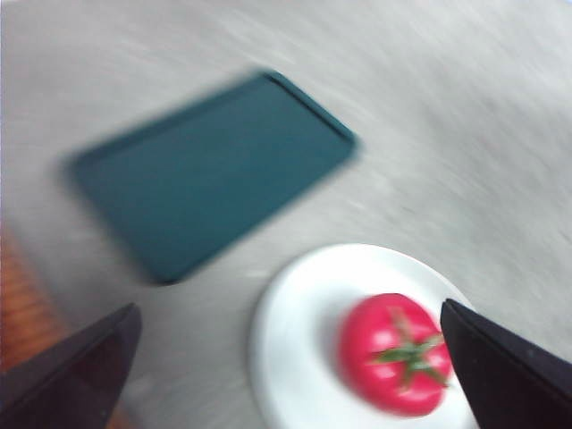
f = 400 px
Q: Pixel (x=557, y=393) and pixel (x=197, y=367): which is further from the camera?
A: pixel (x=197, y=367)
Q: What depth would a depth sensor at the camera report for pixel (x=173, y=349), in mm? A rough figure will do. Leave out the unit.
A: 301
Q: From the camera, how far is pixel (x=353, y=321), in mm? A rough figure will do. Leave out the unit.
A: 271
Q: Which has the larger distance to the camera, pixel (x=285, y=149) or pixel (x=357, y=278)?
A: pixel (x=285, y=149)
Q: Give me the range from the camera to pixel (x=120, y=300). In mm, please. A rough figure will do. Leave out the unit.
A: 314
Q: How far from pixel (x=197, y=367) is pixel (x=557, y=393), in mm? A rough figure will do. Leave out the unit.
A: 263
